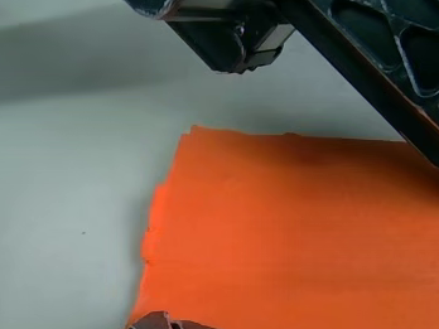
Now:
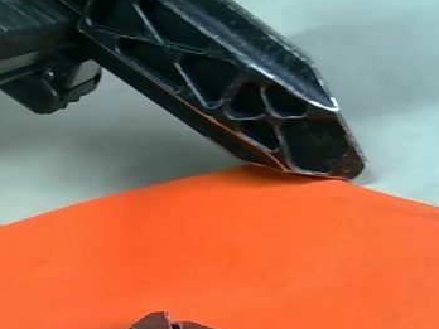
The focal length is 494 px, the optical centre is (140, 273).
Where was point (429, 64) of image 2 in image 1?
out of view
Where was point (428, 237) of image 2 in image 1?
out of view
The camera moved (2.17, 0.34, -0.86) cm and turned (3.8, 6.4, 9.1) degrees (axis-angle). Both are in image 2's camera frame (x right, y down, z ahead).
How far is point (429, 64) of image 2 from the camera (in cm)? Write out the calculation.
Same point in image 1: out of view, so can't triangulate
Estimated depth ≈ 14.5 cm
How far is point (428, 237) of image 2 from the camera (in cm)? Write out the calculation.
Same point in image 1: out of view, so can't triangulate
Estimated depth ≈ 10.9 cm
